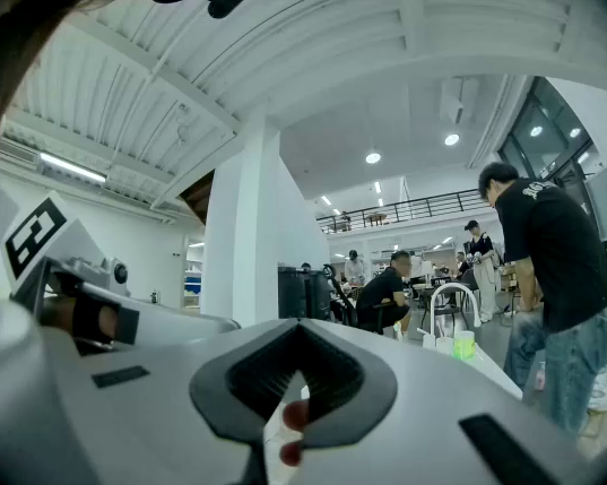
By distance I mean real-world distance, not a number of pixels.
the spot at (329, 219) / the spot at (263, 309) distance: 6.96 meters.
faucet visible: 1.
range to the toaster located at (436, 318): Can't see any toaster.
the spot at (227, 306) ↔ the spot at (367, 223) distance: 6.53 meters.
